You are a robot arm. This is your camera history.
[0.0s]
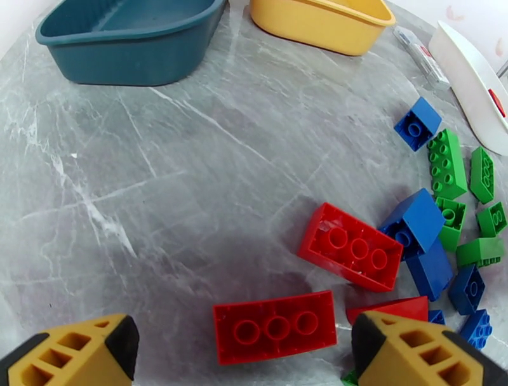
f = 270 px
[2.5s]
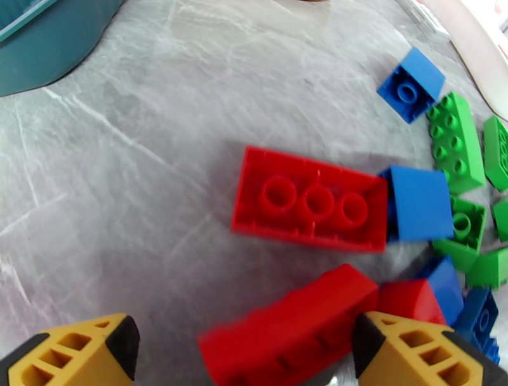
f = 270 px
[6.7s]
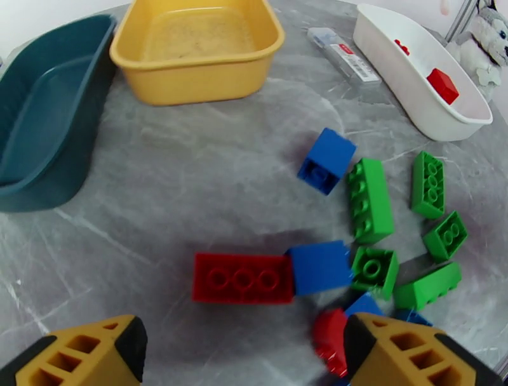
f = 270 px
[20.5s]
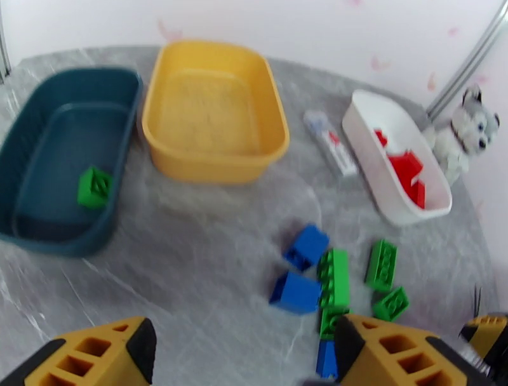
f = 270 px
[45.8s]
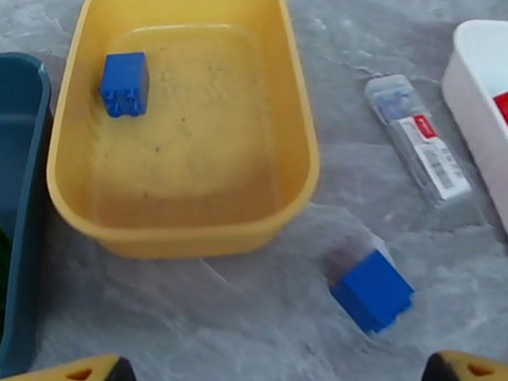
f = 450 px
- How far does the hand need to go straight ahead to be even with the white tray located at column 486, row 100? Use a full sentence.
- Looking down the gripper's axis, the fingertips are behind the white tray located at column 486, row 100 by 24.2 centimetres.
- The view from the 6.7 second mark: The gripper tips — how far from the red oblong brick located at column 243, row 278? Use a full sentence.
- The distance separating the red oblong brick located at column 243, row 278 from the fingertips is 7.7 centimetres.
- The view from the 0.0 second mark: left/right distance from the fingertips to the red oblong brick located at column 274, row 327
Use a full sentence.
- Measured sideways from the fingers, the position of the red oblong brick located at column 274, row 327 is 1.2 centimetres to the right.
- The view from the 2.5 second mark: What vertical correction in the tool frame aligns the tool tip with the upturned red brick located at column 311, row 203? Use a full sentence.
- On the wrist cam picture, the upturned red brick located at column 311, row 203 is away from where the fingers aim, vertically, by 3.5 centimetres up.
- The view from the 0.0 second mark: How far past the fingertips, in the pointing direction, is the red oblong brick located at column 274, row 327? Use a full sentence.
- The red oblong brick located at column 274, row 327 lies ahead of the gripper tips, along the gripper axis, by 2.4 centimetres.
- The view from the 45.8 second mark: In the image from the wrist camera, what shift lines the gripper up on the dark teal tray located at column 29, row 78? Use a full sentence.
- Lining up the fingers on the dark teal tray located at column 29, row 78 means moving them 19.0 centimetres to the left and 0.3 centimetres up.
